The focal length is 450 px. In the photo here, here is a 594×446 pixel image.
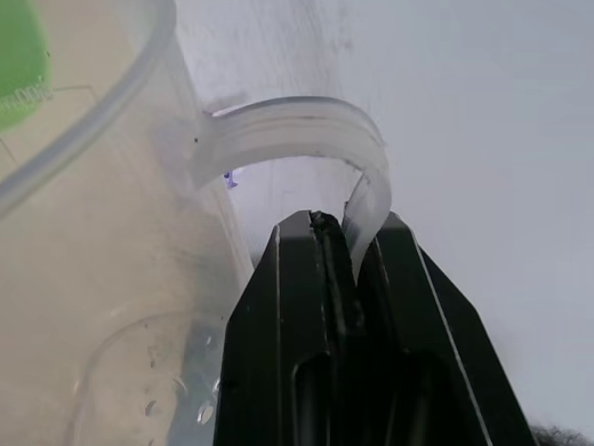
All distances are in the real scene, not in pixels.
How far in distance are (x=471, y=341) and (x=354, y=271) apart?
0.020 metres

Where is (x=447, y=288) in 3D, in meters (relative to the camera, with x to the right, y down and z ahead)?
(0.021, 0.009, 0.061)

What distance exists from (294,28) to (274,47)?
0.029 meters

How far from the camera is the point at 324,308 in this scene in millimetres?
60

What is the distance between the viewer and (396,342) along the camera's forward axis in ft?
0.193

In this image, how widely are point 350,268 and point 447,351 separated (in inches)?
0.72

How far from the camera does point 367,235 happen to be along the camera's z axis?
0.229 feet

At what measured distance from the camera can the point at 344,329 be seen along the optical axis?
0.063 metres

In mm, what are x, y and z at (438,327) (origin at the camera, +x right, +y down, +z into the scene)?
(18, 14, 58)

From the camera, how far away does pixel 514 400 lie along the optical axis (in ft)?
0.172

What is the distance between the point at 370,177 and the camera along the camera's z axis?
69 millimetres

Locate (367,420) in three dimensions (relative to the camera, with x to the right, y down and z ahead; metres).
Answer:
(0.010, 0.029, 0.065)

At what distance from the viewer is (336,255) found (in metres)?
0.067

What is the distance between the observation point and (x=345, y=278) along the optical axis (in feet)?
0.216

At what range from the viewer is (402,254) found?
0.064 meters
